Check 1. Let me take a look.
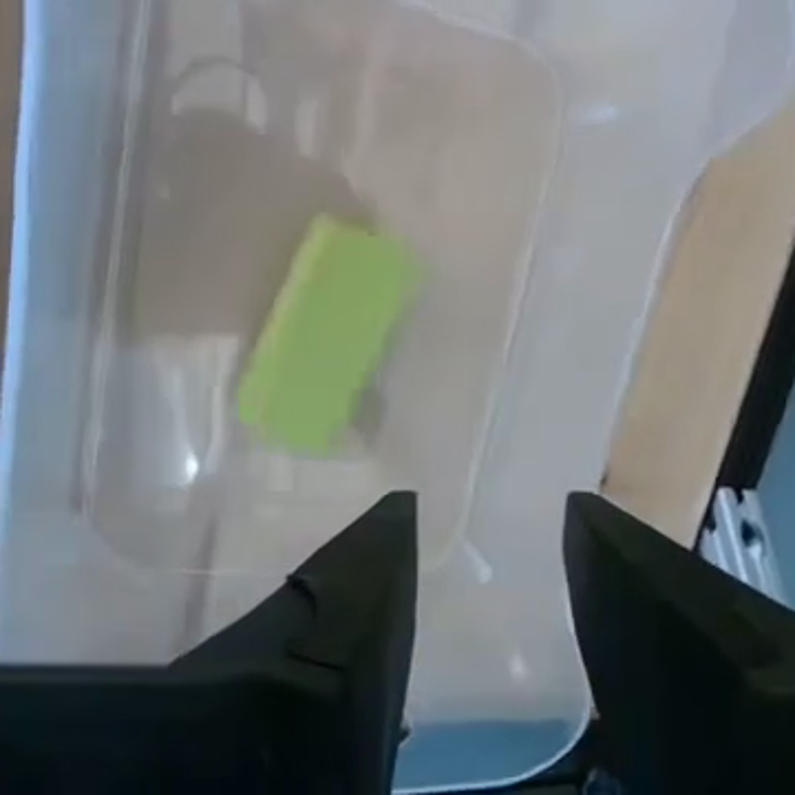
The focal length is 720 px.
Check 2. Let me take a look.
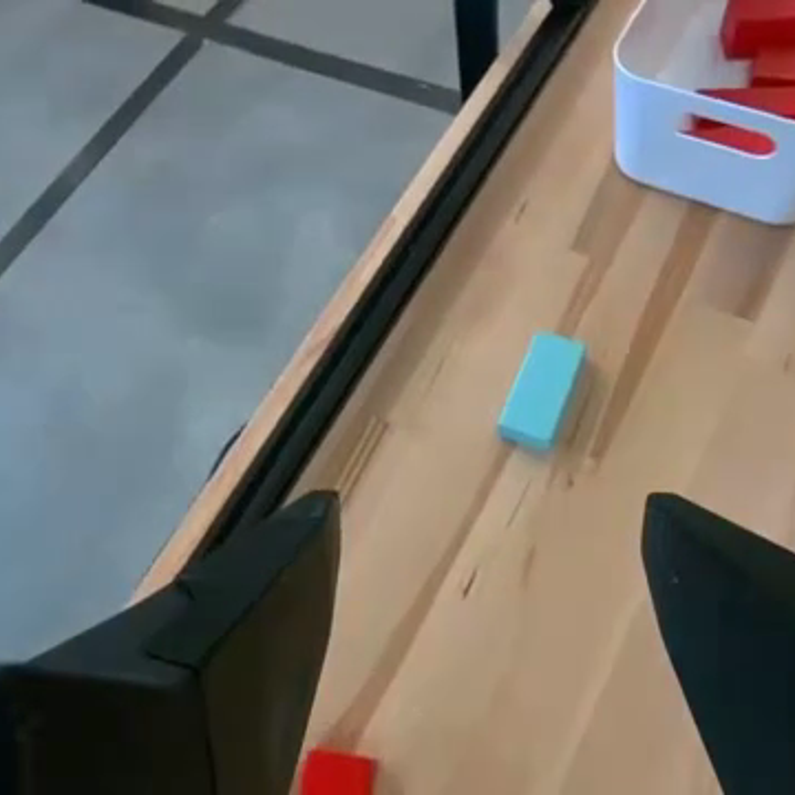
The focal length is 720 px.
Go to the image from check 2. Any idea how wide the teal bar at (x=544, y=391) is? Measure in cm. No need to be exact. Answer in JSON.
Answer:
{"value_cm": 3}
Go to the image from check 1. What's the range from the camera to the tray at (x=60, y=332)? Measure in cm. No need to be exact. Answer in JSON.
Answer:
{"value_cm": 19}
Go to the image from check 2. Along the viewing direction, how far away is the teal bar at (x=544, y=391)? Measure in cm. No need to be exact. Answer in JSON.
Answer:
{"value_cm": 38}
